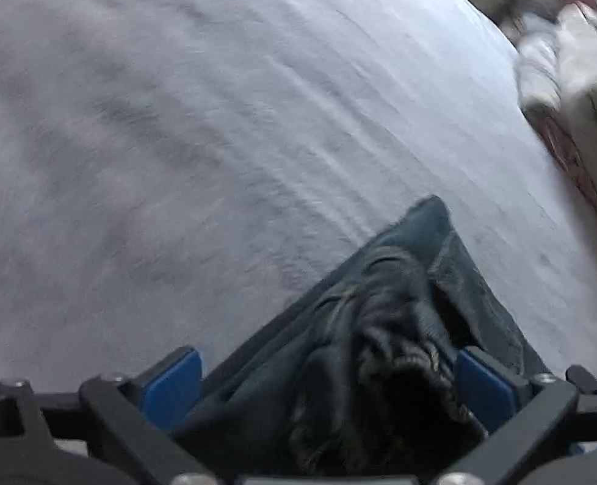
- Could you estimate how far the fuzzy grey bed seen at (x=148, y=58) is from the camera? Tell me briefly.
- It's 0.276 m away.
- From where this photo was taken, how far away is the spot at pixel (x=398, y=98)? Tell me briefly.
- Around 0.486 m.
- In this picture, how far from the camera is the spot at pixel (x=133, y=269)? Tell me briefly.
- I'd estimate 0.205 m.
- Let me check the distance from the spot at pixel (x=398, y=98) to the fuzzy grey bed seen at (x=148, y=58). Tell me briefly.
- Just about 0.301 m.
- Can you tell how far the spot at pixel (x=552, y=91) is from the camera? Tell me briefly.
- It's roughly 0.875 m from the lens.
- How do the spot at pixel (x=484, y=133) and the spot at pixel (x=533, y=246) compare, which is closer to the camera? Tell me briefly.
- The spot at pixel (x=533, y=246) is closer to the camera.
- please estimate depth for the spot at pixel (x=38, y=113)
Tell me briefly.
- About 0.208 m from the camera.
